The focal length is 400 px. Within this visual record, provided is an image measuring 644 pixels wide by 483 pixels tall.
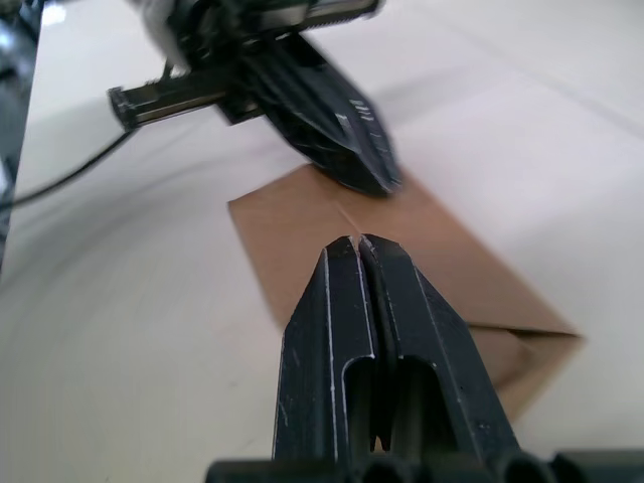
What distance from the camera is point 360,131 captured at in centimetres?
13.1

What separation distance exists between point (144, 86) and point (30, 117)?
287 mm

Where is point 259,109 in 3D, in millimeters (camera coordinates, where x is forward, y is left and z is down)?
(162, 26, -54)

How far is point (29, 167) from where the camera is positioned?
0.287 m

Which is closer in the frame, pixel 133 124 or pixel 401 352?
pixel 401 352

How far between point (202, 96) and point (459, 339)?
0.431ft

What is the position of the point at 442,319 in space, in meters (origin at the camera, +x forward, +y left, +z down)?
(0.068, -0.021, 0.014)

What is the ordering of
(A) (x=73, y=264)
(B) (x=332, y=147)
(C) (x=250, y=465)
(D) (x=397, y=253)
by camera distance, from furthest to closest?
(A) (x=73, y=264), (B) (x=332, y=147), (D) (x=397, y=253), (C) (x=250, y=465)

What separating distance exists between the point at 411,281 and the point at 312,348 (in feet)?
0.077

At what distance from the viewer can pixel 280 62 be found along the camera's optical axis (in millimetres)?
139

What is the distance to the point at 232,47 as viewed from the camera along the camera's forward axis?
0.142m

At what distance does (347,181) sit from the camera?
0.446 feet

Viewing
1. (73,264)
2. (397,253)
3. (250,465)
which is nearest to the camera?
(250,465)

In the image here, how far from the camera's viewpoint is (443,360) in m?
0.060

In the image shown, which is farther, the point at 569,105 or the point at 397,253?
the point at 569,105

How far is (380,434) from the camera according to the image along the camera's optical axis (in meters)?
0.065

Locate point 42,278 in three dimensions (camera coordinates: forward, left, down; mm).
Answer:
(226, 161, 21)

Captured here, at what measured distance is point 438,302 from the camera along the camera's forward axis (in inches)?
2.82

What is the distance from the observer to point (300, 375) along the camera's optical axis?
6.0 centimetres

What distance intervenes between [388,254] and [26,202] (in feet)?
0.926

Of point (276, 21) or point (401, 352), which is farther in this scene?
point (276, 21)

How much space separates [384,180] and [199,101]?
8.0 centimetres

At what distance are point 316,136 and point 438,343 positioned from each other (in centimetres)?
9.0
